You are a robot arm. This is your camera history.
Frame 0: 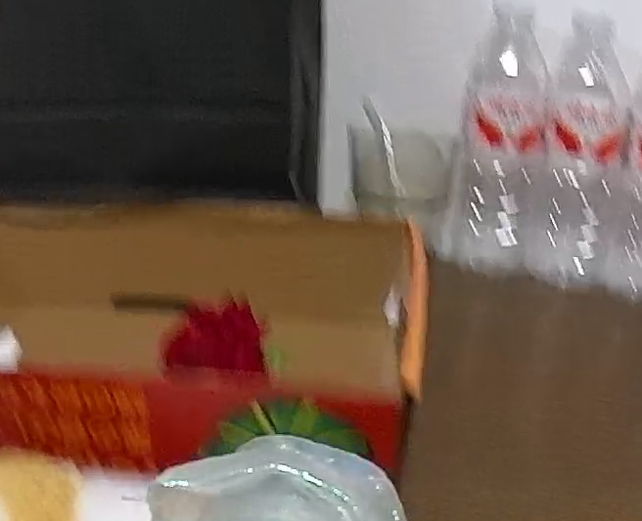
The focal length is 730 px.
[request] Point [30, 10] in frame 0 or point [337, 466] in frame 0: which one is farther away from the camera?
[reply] Point [30, 10] in frame 0.
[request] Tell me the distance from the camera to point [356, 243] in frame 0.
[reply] 44.0 cm.
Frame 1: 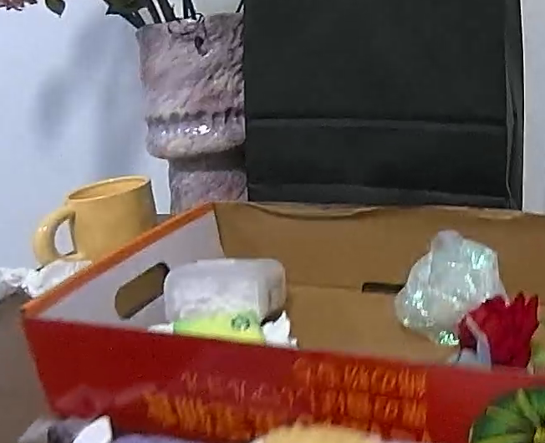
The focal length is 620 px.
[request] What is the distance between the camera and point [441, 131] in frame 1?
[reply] 51.4 cm.
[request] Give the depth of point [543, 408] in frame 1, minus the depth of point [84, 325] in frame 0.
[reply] -22.6 cm.
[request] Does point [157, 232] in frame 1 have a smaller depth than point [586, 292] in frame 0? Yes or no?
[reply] Yes.
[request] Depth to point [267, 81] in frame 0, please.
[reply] 50.2 cm.
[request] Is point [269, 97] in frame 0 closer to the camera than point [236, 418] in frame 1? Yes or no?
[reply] No.
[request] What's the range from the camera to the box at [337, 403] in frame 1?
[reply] 25.8 cm.
